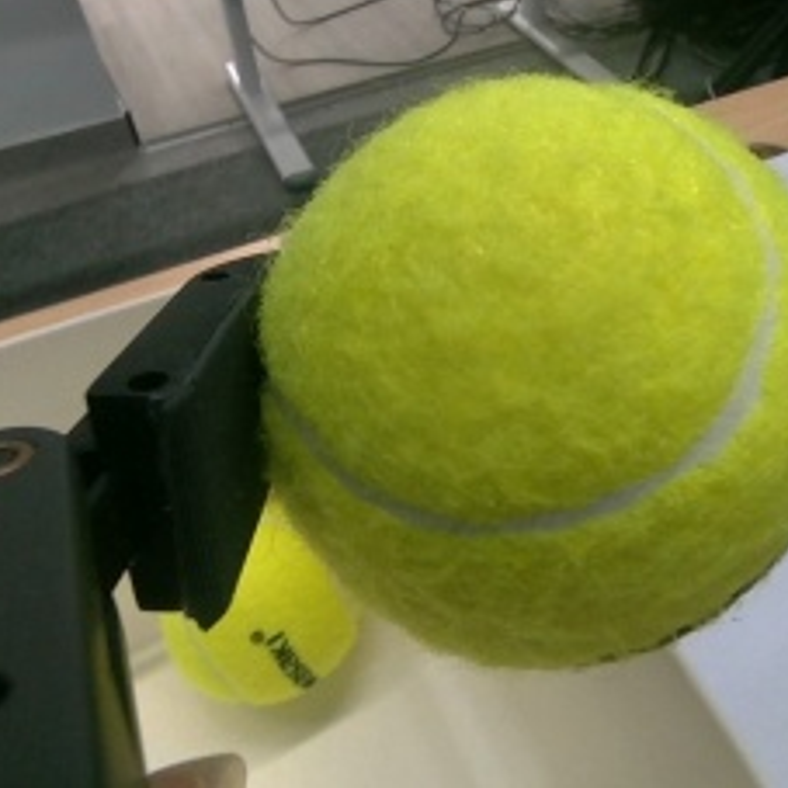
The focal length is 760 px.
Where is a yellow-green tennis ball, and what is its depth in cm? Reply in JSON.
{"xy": [553, 310], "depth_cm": 7.4}
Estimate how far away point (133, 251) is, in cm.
143.8
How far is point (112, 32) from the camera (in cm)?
200.5
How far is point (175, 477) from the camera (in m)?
0.078
